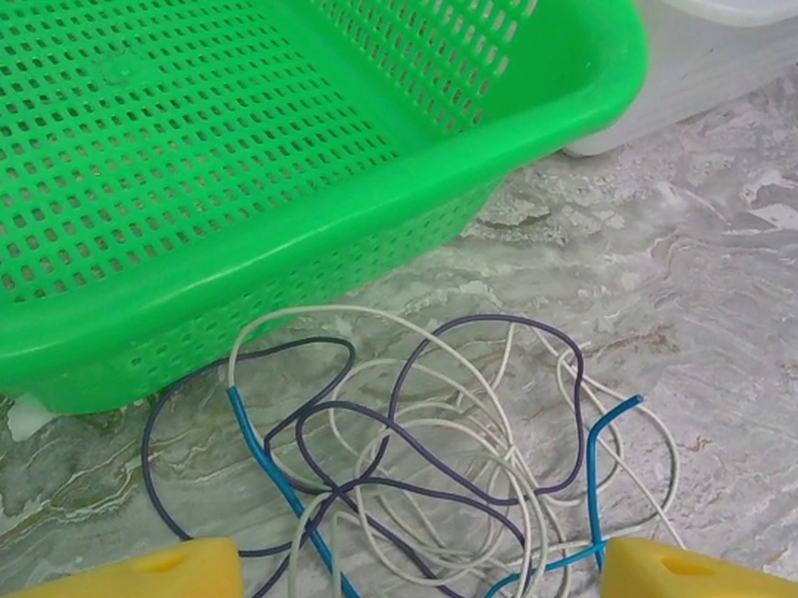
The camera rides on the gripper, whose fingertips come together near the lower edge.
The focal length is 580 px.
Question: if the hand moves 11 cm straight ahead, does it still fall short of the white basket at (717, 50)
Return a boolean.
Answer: True

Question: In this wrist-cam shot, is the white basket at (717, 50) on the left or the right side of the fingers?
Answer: Right.

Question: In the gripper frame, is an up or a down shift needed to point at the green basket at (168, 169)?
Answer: Up.

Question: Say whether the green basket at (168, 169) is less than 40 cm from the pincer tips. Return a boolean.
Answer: True

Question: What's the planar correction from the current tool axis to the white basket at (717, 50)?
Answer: Right by 11.6 cm, up by 8.2 cm.

